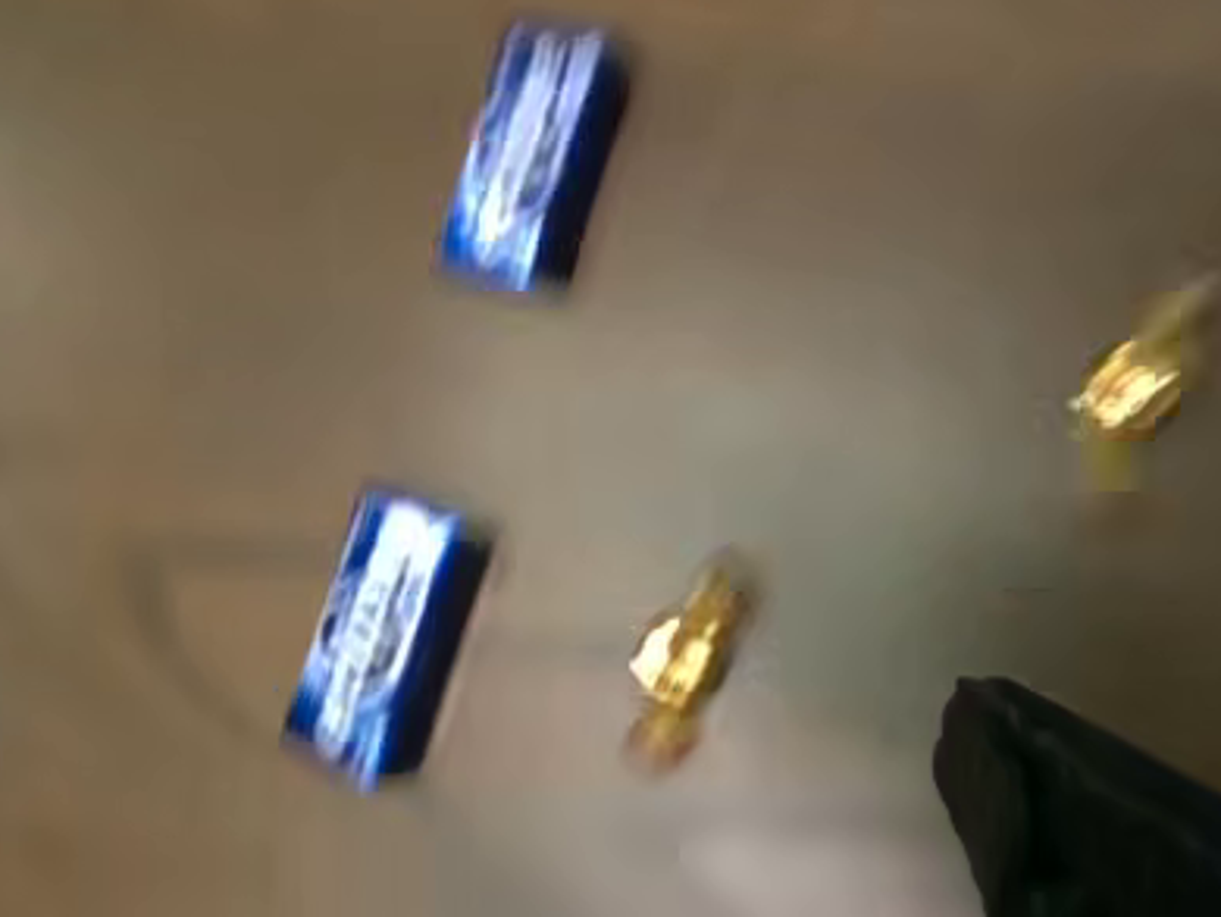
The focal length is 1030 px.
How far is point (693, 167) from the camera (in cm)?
30.7
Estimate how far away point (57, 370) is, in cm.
39.8
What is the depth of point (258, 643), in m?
0.332
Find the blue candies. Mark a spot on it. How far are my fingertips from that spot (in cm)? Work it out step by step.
Where the fingertips would meet: at (476, 678), depth ~ 9.9 cm
Blue candies: at (389, 633), depth ~ 28.4 cm
Forward = object depth - fingertip depth = 28.4 - 9.9 = 18.5 cm
Right of the fingertips ~ -2.4 cm
Down from the fingertips ~ 4.4 cm
Distance = sqrt(forward**2 + right**2 + down**2) = sqrt(18.5**2 + (-2.4)**2 + 4.4**2) = 19.2 cm
